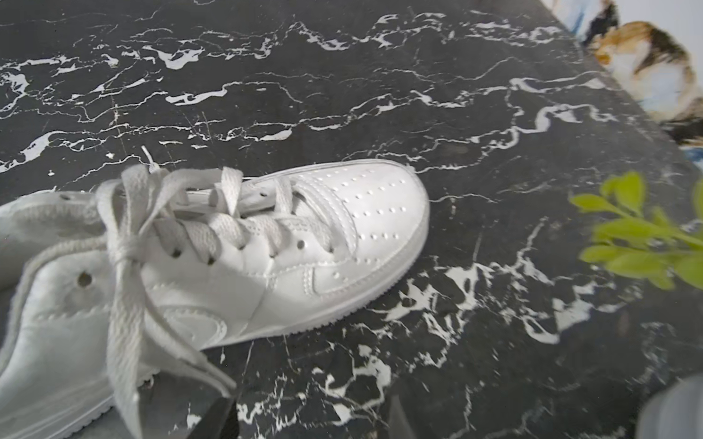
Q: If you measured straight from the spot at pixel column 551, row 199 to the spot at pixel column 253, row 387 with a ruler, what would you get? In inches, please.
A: 10.1 inches
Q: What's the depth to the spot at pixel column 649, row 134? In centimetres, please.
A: 32.3 centimetres
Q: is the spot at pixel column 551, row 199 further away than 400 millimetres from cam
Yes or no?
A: no
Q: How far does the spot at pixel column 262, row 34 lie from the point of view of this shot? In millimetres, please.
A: 323 millimetres
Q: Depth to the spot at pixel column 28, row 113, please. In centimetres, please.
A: 23.8 centimetres
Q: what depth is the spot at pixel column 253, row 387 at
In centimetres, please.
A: 17.3 centimetres
